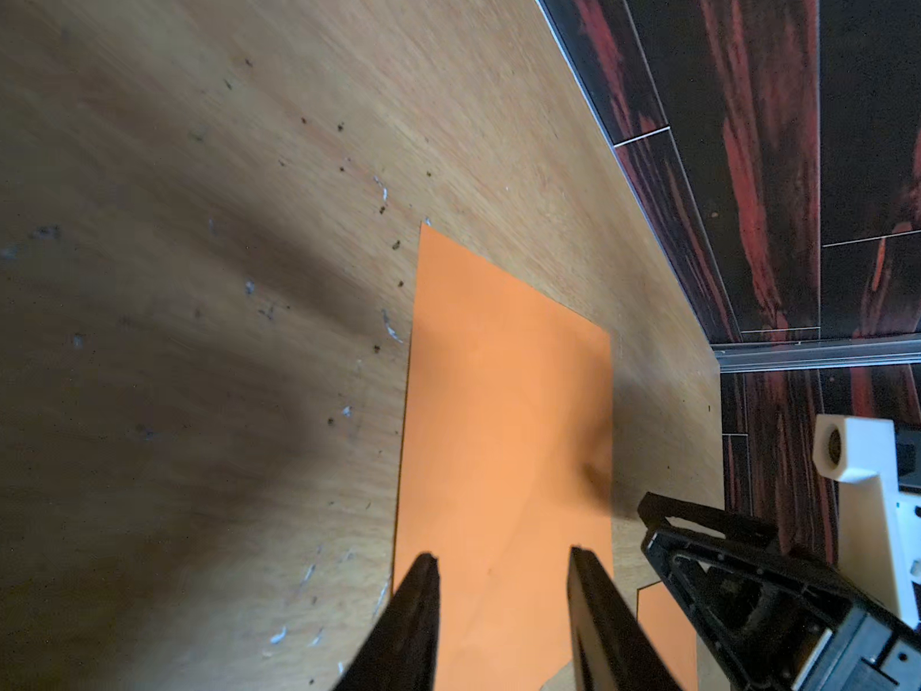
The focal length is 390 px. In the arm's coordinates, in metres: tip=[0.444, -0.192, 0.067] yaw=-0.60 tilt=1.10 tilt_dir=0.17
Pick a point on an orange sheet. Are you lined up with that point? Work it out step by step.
Orange sheet: pixel (505, 462)
Going straight down, the gripper lands at: (368, 538)
Gap right in the image ≈ 0.073 m
Gap up in the image ≈ 0.019 m
Image right, in the arm's axes = (cos(yaw), sin(yaw)) = (cos(-0.60), sin(-0.60)) = (0.825, -0.565)
Image up, in the arm's axes = (-sin(yaw), cos(yaw)) = (0.565, 0.825)
Move = gap right · image right + gap up · image up = 0.073 · (0.825, -0.565) + 0.019 · (0.565, 0.825) = (0.071, -0.026) m
New position = tip + move = (0.444, -0.192) + (0.071, -0.026) = (0.515, -0.218) m
Distance to move = √(0.071² + (-0.026)²) = 0.076 m
Lined up (within 0.02 m)? 0.076 ≥ 0.02, so no
